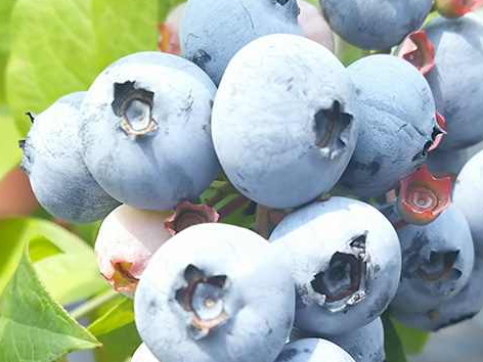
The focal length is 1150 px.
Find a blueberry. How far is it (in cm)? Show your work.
Pixel: (283, 121)
Opposite edges: (279, 207), (288, 35)
Size in the image = √((288 - 279)² + (207 - 35)²) = 172 px
True size ≈ 1.7 cm
Distance = focal length · true size / size in the image = 1150 · 1.7 / 172 = 11.4 cm
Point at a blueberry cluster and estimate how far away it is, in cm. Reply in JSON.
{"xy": [292, 184], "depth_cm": 11.4}
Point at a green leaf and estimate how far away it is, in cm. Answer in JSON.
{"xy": [82, 6], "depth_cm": 15.7}
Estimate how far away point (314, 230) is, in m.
0.113
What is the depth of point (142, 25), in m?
0.156
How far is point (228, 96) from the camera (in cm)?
11.2
